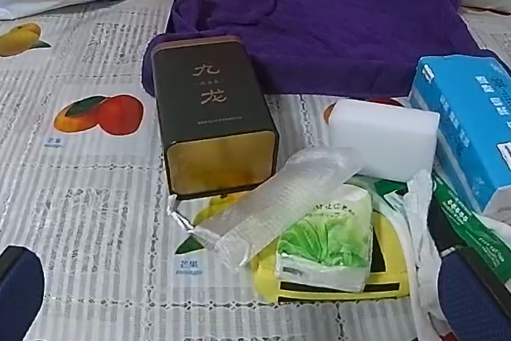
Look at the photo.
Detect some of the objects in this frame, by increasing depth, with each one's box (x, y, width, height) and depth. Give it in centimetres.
- green tissue pack: [276, 185, 96, 108]; 26.0 cm
- white plastic bag: [191, 146, 170, 123]; 30.6 cm
- white sponge: [329, 99, 110, 83]; 32.7 cm

